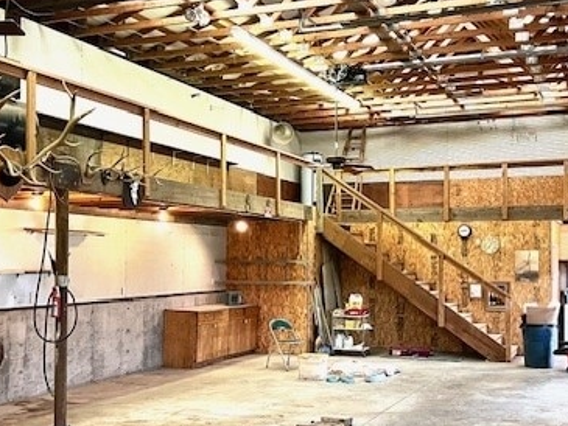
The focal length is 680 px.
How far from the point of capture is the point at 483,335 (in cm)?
1085

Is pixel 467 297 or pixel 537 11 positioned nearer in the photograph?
pixel 537 11

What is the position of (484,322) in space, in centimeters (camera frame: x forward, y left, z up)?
(1178, -353, -193)

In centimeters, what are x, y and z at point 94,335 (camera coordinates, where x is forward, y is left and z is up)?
(912, 248, -161)

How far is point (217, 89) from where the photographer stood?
11483 millimetres

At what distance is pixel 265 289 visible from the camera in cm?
1179

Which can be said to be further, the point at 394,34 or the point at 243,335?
the point at 243,335

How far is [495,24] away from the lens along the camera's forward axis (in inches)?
329

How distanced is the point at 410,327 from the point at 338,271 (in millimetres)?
1667

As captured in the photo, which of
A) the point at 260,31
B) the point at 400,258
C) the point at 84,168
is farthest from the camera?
the point at 400,258

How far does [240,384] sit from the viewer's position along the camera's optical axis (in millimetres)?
8675

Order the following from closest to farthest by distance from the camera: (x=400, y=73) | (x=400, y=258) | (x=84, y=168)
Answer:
(x=84, y=168) < (x=400, y=73) < (x=400, y=258)

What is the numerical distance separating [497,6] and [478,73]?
2.96 m

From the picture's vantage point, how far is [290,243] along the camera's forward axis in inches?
458

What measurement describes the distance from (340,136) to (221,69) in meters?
4.27

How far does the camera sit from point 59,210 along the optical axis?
640 cm

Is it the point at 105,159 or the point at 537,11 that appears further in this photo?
the point at 105,159

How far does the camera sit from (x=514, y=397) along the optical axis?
25.5ft

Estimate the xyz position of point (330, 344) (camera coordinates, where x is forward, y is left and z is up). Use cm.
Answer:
(1179, -82, -229)

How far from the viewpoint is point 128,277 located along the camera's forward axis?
9.69 metres

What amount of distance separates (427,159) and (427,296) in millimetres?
3246

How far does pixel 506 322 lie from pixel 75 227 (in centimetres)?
670

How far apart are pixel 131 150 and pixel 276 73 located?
96.5 inches
